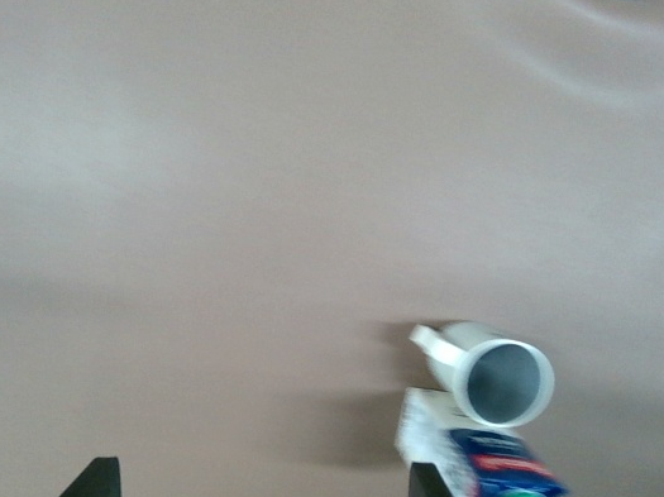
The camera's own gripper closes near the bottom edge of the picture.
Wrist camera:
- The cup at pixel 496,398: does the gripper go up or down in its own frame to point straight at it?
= down
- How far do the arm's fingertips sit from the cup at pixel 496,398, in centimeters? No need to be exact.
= 38
